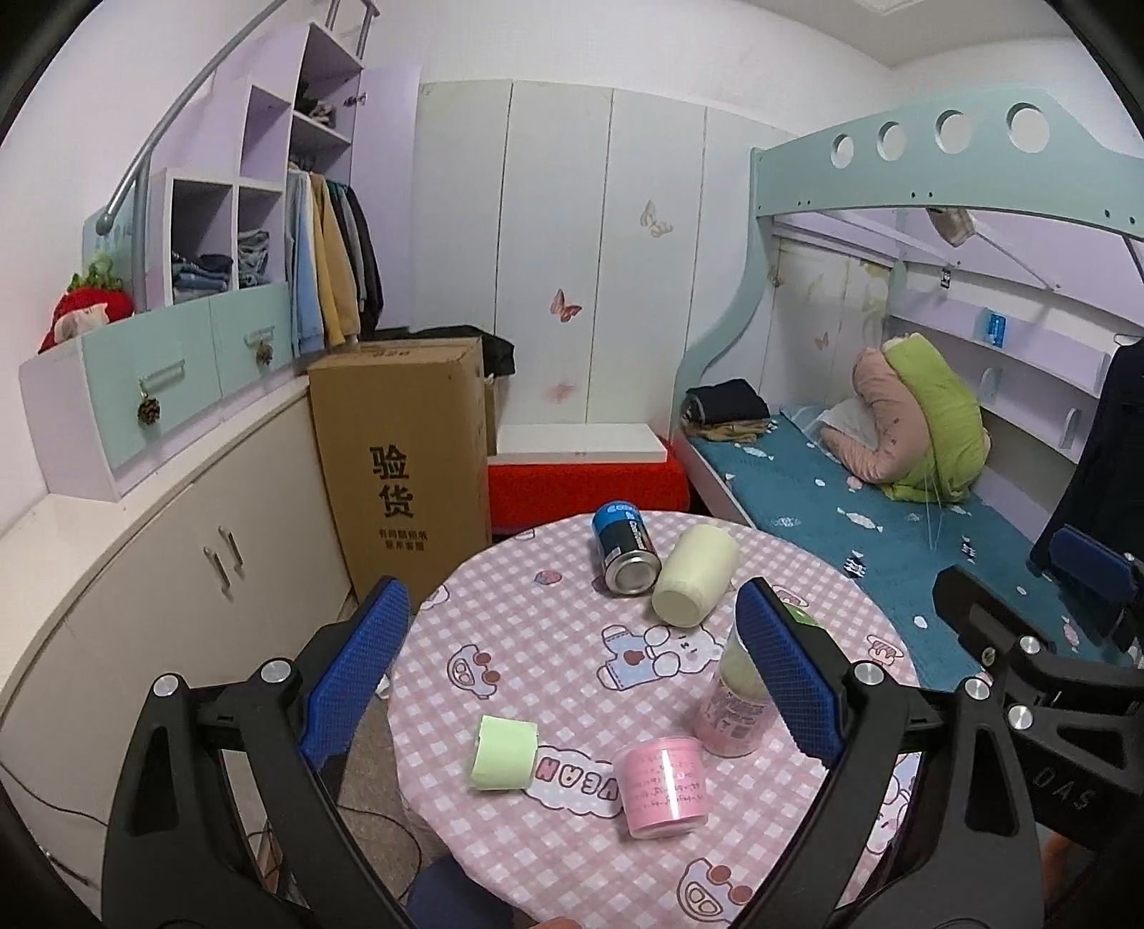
> For someone behind the camera facing the same way, is the cardboard box at 399,411 on their left-hand side?
yes
> Which vertical rule-of-thirds line is the cardboard box at 399,411 nearer to: right or left?
left
